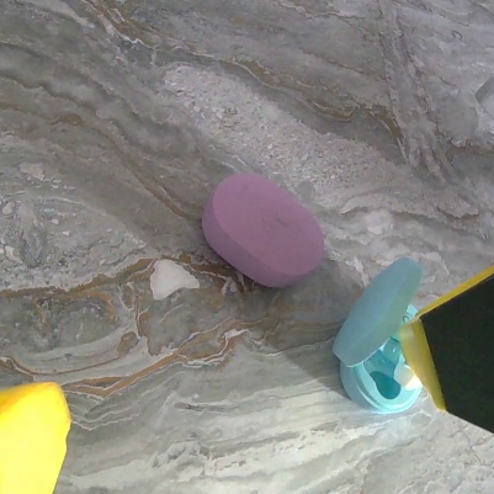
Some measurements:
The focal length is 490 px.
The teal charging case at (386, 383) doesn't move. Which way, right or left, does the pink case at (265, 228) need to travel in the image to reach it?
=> Right.
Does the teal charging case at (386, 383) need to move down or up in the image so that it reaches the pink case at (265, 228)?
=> Up.
